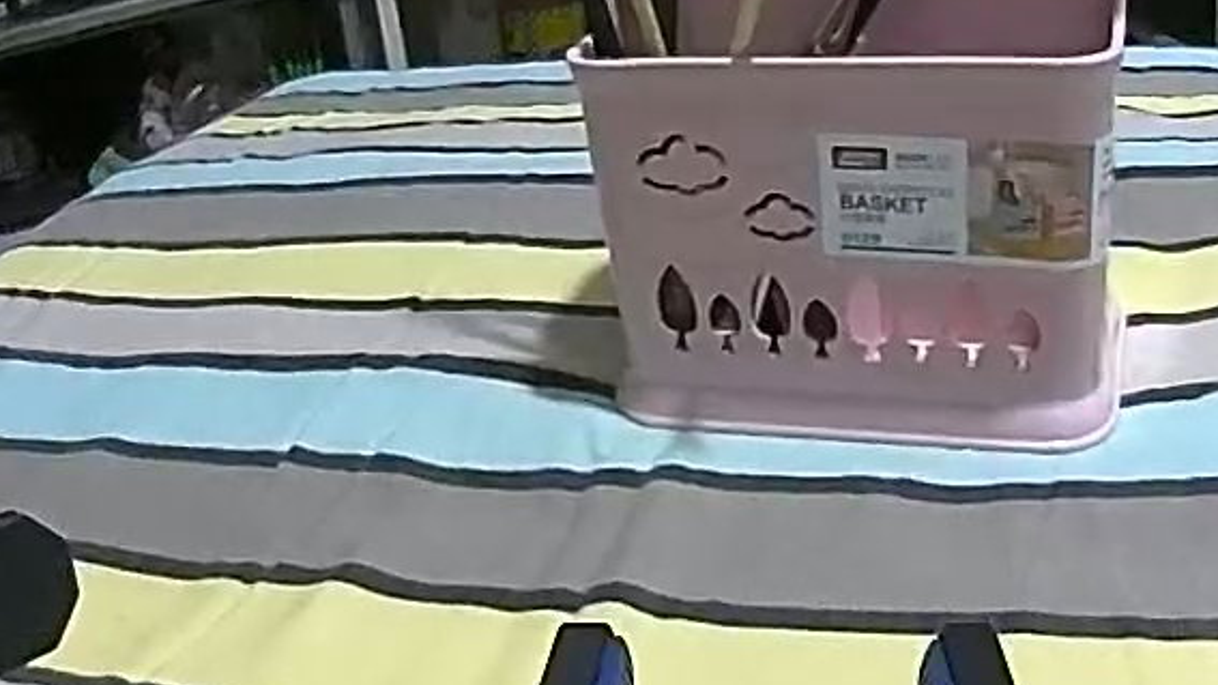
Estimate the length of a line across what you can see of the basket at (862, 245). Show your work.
Physical size ≈ 13.8 cm
Edges: (592, 155), (1109, 165)
Size in pixels = √((1109 - 592)² + (165 - 155)²) = 517 px
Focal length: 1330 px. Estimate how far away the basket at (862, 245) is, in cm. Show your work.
Depth = focal length × physical size / size in pixels = 1330 × 13.8 / 517 = 35.5 cm
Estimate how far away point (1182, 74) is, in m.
0.664
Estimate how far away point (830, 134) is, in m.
0.333
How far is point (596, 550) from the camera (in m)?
0.332
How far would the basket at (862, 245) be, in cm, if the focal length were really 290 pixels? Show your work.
Depth = focal length × physical size / size in pixels = 290 × 13.8 / 517 = 7.7 cm
